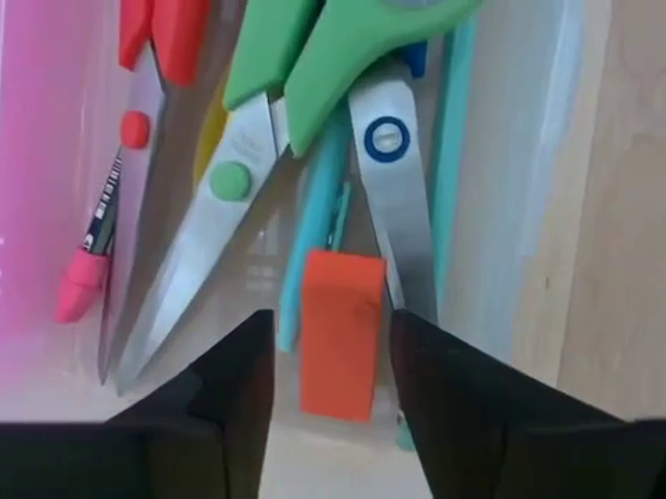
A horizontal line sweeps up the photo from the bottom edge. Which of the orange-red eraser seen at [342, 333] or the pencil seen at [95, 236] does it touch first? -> The orange-red eraser.
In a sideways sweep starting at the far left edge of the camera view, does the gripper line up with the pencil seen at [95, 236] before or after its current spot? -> Before.
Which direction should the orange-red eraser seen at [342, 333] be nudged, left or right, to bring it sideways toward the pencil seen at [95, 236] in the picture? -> Left.
